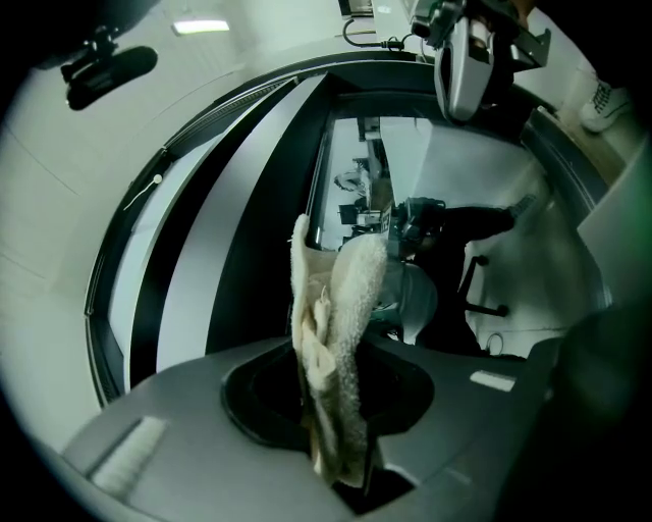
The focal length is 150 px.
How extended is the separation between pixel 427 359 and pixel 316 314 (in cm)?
5.5

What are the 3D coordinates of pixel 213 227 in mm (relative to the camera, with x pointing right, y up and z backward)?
(-80, 22, -95)

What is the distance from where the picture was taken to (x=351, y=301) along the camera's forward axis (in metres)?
0.083

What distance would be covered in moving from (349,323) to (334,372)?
0.026 m

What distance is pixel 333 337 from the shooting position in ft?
0.245

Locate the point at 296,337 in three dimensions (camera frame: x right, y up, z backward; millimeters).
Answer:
(-15, -42, -75)

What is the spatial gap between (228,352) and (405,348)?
3.17 inches

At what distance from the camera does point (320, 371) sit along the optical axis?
6.5 centimetres

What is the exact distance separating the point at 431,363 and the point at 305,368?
6.0cm

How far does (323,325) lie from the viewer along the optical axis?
7.6cm

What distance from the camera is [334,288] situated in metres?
0.089

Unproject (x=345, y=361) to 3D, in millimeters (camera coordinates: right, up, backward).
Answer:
(10, -51, -68)

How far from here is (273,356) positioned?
63mm

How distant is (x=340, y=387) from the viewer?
6.5cm

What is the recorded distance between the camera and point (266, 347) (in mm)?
66

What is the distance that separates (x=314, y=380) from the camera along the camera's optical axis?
0.066m
